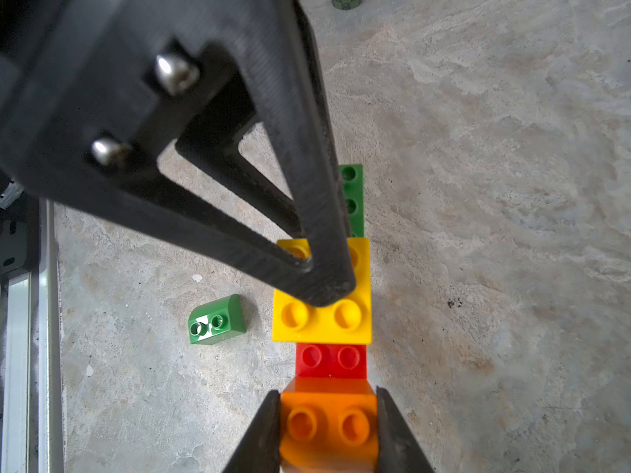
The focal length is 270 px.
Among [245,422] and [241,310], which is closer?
[245,422]

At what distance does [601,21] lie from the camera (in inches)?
11.92

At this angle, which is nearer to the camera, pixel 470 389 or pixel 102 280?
pixel 470 389

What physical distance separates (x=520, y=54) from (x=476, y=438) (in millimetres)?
360

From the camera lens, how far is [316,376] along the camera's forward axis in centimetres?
9.1

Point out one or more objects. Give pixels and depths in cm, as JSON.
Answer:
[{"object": "orange brick", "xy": [327, 426], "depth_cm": 7.6}, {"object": "red brick", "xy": [330, 361], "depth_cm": 9.1}]

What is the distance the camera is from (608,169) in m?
0.237

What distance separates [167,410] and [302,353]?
7.25 inches

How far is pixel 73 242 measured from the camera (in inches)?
10.89

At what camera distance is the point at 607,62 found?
281mm

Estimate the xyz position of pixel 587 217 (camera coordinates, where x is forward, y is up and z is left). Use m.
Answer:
(0.223, 0.015, -0.235)

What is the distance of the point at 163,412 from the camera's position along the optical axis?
8.13 inches

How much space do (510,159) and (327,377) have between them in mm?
269

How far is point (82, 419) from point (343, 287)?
0.267 meters

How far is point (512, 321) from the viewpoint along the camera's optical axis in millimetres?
200

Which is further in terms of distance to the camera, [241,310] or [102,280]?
[102,280]

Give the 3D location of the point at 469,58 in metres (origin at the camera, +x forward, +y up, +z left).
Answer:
(0.305, 0.187, -0.174)

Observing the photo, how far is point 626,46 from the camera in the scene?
0.286 m
